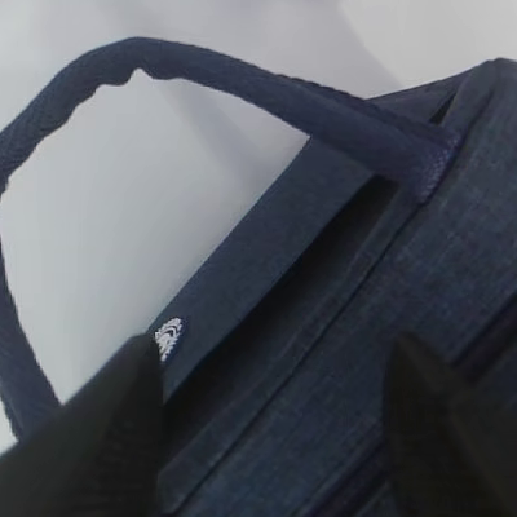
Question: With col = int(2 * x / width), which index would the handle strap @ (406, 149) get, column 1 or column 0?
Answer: Column 1

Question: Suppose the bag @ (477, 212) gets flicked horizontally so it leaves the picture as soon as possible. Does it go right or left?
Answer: Right

